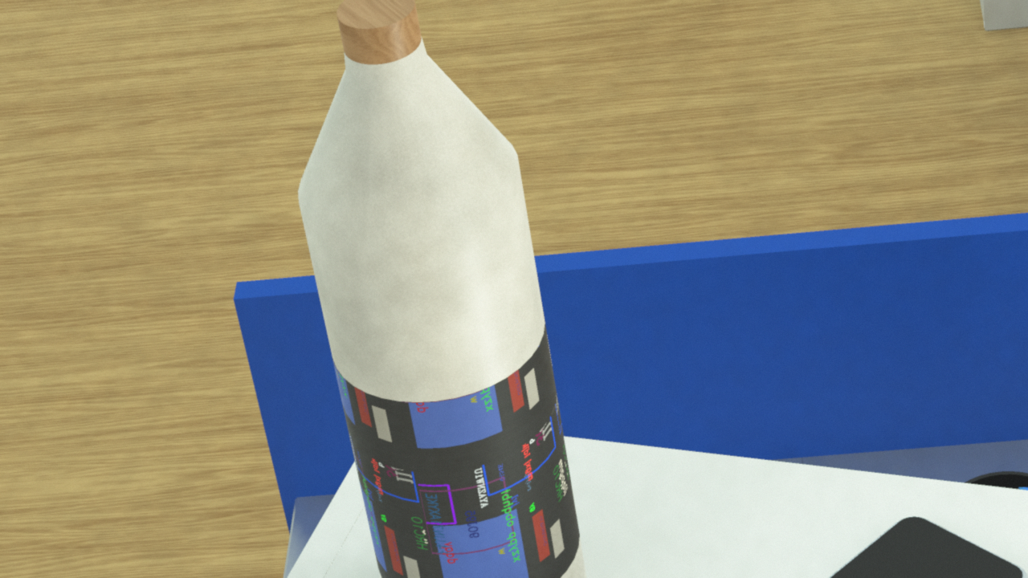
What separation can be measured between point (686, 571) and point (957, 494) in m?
0.128

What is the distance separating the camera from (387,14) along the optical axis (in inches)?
44.12

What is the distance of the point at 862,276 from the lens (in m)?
2.011

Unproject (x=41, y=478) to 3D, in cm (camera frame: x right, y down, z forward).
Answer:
(-56.2, 22.6, 354.2)

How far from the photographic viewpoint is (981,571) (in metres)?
1.274

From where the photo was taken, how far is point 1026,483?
74.69 inches

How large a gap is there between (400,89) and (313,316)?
931mm

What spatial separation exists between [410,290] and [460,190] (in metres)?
0.044

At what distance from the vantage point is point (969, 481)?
1.897 m

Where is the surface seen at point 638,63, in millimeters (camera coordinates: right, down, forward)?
(172, -310, 4107)

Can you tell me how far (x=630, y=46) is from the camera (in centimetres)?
414.7

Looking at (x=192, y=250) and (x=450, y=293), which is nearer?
(x=450, y=293)

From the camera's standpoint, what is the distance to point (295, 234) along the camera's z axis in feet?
12.744

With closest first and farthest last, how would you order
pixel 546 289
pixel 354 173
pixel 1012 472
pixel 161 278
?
1. pixel 354 173
2. pixel 1012 472
3. pixel 546 289
4. pixel 161 278

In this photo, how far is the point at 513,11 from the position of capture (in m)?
4.266

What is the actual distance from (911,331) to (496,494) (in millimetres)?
870

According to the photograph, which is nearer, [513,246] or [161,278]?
[513,246]
